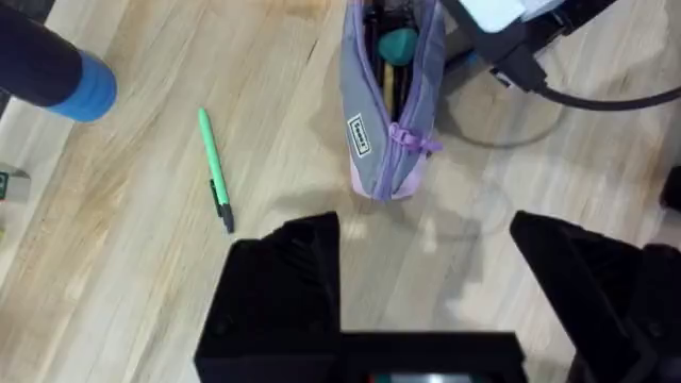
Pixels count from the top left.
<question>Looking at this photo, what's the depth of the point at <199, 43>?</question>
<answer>45.3 centimeters</answer>
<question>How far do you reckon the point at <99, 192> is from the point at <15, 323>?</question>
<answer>17.3 centimeters</answer>
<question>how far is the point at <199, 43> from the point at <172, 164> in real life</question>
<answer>14.5 centimeters</answer>
